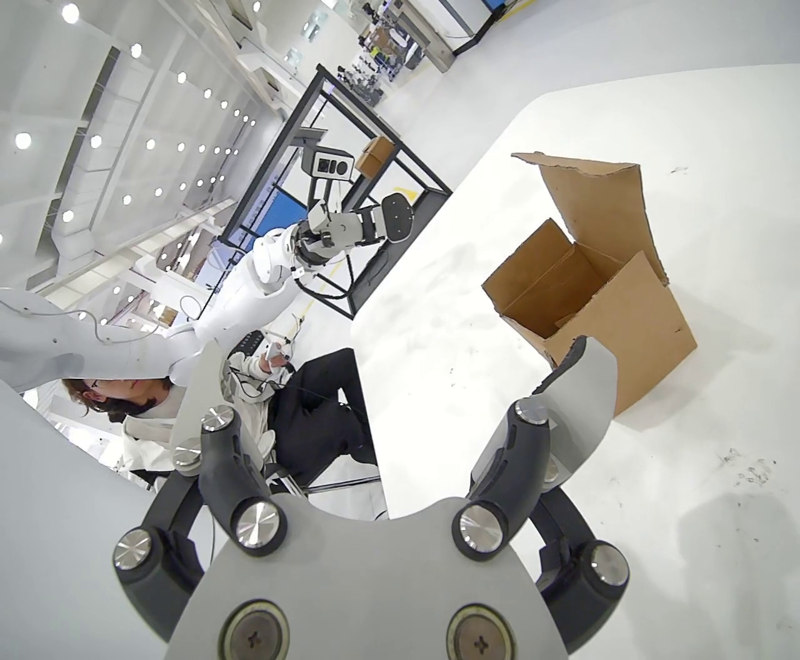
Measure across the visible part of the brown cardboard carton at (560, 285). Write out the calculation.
Physical span: about 11.9 cm
Edges: (495, 306), (657, 254)
Span in pixels = sqrt((657 - 495)^2 + (306 - 254)^2) = 170 px
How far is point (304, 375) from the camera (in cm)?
101.6
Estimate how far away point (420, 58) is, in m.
3.796
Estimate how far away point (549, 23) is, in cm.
211.1
